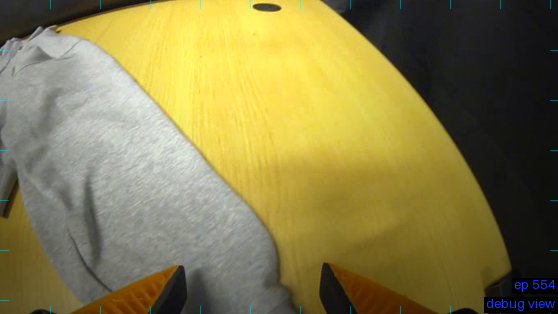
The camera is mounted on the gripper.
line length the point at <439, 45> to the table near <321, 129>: 0.54 m
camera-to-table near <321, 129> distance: 0.24 m
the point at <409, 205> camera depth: 0.20 m
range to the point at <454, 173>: 0.22 m
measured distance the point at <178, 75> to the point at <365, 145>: 0.22 m
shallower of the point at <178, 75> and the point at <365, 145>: the point at <365, 145>
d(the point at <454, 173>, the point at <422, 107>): 0.10 m
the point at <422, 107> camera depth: 0.28 m
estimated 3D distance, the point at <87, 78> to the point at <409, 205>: 0.38 m
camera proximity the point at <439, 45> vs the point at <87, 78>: the point at <87, 78>
